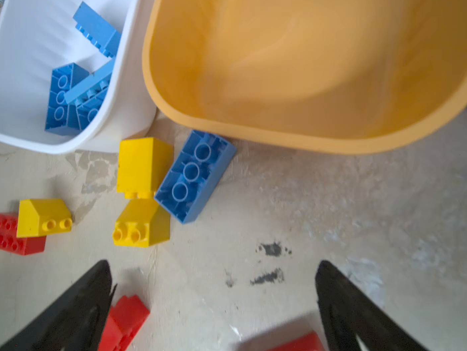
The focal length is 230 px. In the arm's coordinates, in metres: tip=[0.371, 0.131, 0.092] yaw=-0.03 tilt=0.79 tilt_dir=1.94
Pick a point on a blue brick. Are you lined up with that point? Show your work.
Blue brick: pixel (63, 124)
Spot straight below the gripper: (249, 250)
Error right in the picture ≈ -0.177 m
Error up in the picture ≈ 0.105 m
Picture right, in the arm's axes = (cos(yaw), sin(yaw)) = (cos(-0.03), sin(-0.03)) = (1.000, -0.030)
Picture up, in the arm's axes = (-sin(yaw), cos(yaw)) = (0.030, 1.000)
Move = error right * picture right + error up * picture up = -0.177 * (1.000, -0.030) + 0.105 * (0.030, 1.000) = (-0.174, 0.110) m
Target = tip + move = (0.371, 0.131) + (-0.174, 0.110) = (0.197, 0.241) m
Length of the move = sqrt((-0.174)^2 + 0.110^2) = 0.206 m
Lined up (within 0.02 m)? 0.206 >= 0.02, so no
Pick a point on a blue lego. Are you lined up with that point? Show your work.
Blue lego: pixel (94, 27)
Spot straight below the gripper: (249, 250)
Error right in the picture ≈ -0.129 m
Error up in the picture ≈ 0.182 m
Picture right, in the arm's axes = (cos(yaw), sin(yaw)) = (cos(-0.03), sin(-0.03)) = (1.000, -0.030)
Picture up, in the arm's axes = (-sin(yaw), cos(yaw)) = (0.030, 1.000)
Move = error right * picture right + error up * picture up = -0.129 * (1.000, -0.030) + 0.182 * (0.030, 1.000) = (-0.124, 0.186) m
Target = tip + move = (0.371, 0.131) + (-0.124, 0.186) = (0.247, 0.317) m
Length of the move = sqrt((-0.124)^2 + 0.186^2) = 0.224 m
Lined up (within 0.02 m)? 0.224 >= 0.02, so no
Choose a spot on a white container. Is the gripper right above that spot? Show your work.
White container: pixel (38, 42)
Spot straight below the gripper: (249, 250)
Error right in the picture ≈ -0.205 m
Error up in the picture ≈ 0.187 m
Picture right, in the arm's axes = (cos(yaw), sin(yaw)) = (cos(-0.03), sin(-0.03)) = (1.000, -0.030)
Picture up, in the arm's axes = (-sin(yaw), cos(yaw)) = (0.030, 1.000)
Move = error right * picture right + error up * picture up = -0.205 * (1.000, -0.030) + 0.187 * (0.030, 1.000) = (-0.199, 0.193) m
Target = tip + move = (0.371, 0.131) + (-0.199, 0.193) = (0.172, 0.324) m
Length of the move = sqrt((-0.199)^2 + 0.193^2) = 0.277 m
Lined up (within 0.02 m)? 0.277 >= 0.02, so no
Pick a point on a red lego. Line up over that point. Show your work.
Red lego: pixel (1, 239)
Spot straight below the gripper: (249, 250)
Error right in the picture ≈ -0.247 m
Error up in the picture ≈ 0.002 m
Picture right, in the arm's axes = (cos(yaw), sin(yaw)) = (cos(-0.03), sin(-0.03)) = (1.000, -0.030)
Picture up, in the arm's axes = (-sin(yaw), cos(yaw)) = (0.030, 1.000)
Move = error right * picture right + error up * picture up = -0.247 * (1.000, -0.030) + 0.002 * (0.030, 1.000) = (-0.247, 0.009) m
Target = tip + move = (0.371, 0.131) + (-0.247, 0.009) = (0.124, 0.140) m
Length of the move = sqrt((-0.247)^2 + 0.009^2) = 0.247 m
Already lined up (within 0.02 m)? 0.247 >= 0.02, so no
